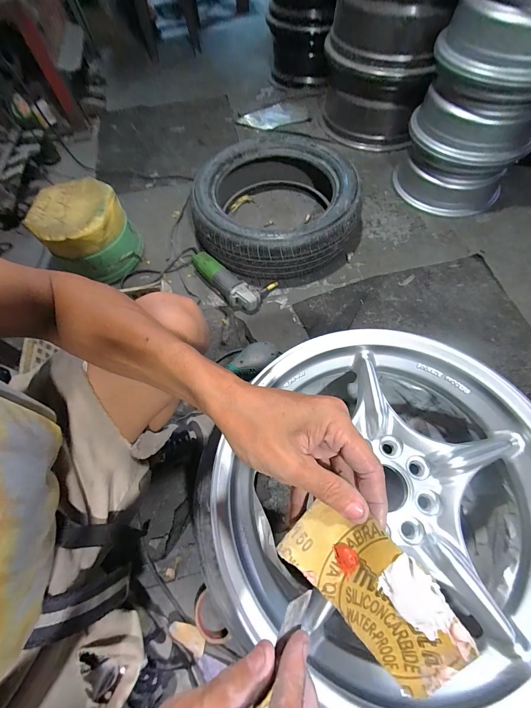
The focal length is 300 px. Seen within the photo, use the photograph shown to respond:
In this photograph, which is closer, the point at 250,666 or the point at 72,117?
the point at 250,666

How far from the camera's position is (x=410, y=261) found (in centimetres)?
92.3

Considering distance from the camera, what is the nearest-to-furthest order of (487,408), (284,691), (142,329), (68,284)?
1. (284,691)
2. (142,329)
3. (68,284)
4. (487,408)

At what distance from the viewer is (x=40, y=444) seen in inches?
9.78

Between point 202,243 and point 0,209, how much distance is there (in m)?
0.735

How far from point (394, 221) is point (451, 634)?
108.5cm

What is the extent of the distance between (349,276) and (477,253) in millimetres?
403

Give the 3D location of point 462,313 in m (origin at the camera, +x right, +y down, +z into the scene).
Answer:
(0.541, -0.111, 0.823)

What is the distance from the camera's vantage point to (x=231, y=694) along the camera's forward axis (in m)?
0.170

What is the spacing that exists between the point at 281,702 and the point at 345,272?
0.896 meters

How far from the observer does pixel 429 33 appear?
2.835 ft

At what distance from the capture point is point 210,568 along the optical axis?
1.518 ft

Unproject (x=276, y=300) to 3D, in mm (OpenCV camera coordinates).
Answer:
(32, -158, 884)

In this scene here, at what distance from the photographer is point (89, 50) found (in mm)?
1703

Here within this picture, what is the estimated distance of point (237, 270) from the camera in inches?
35.65

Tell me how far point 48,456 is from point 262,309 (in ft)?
2.228

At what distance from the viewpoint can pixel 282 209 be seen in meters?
1.156

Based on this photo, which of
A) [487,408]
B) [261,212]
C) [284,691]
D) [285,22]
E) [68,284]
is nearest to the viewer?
[284,691]

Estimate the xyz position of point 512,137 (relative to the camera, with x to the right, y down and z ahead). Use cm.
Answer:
(64.8, -56.9, 78.8)

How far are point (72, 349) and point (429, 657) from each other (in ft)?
1.226

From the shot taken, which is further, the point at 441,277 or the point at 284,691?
the point at 441,277

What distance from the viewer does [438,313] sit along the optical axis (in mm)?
833

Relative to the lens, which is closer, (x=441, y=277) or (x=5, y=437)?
(x=5, y=437)
